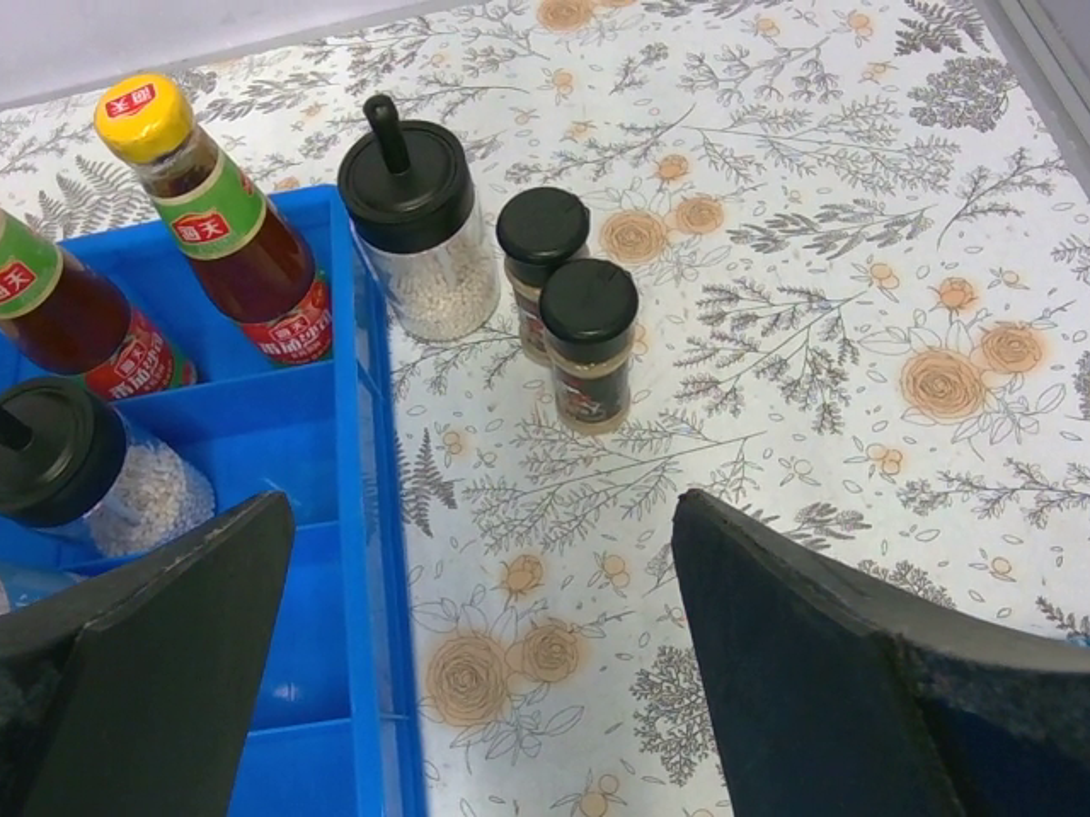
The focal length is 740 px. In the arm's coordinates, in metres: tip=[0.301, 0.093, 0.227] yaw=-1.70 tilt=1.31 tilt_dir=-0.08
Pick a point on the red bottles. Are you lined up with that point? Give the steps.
Red bottles: at (237, 230)
Where the gripper would land if lowered vertically: (562, 648)
Offset right in the picture: about -0.116 m
Offset up in the picture: about 0.148 m
Picture right, in the arm's axes = (cos(yaw), sin(yaw)) = (cos(-1.70), sin(-1.70)) = (-0.129, -0.992)
Picture up, in the arm's axes = (-sin(yaw), cos(yaw)) = (0.992, -0.129)
Move = offset right * picture right + offset up * picture up = -0.116 * (-0.129, -0.992) + 0.148 * (0.992, -0.129) = (0.162, 0.096) m
New position = tip + move = (0.301, 0.093) + (0.162, 0.096) = (0.463, 0.189) m
Distance to move = sqrt(0.162^2 + 0.096^2) = 0.188 m
Lined up (within 0.02 m)? 0.188 >= 0.02, so no
